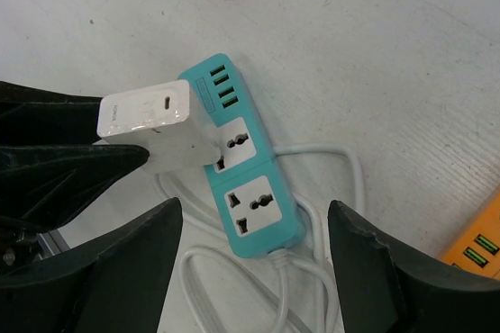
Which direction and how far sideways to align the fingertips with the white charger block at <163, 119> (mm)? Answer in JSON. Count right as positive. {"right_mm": -51}
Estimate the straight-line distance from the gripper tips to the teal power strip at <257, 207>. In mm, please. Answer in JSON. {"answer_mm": 98}
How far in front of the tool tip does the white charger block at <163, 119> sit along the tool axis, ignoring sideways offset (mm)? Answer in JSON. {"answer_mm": 60}
